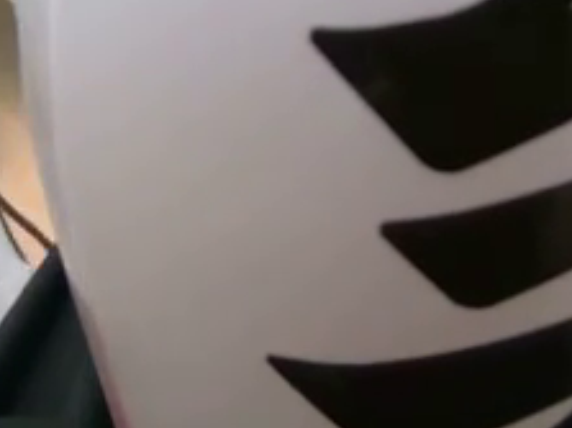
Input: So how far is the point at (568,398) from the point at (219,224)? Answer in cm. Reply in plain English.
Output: The actual distance between the point at (568,398) and the point at (219,224) is close to 3 centimetres.
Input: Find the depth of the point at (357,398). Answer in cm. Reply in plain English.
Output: From the viewpoint of this photo, the point at (357,398) is 6 centimetres away.
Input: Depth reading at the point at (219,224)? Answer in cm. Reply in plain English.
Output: The camera sees the point at (219,224) at a depth of 6 centimetres.
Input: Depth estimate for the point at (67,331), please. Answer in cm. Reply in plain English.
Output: The distance between the lens and the point at (67,331) is 9 centimetres.
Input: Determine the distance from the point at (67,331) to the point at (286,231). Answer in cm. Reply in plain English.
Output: The 3D distance between the point at (67,331) and the point at (286,231) comes to 5 centimetres.
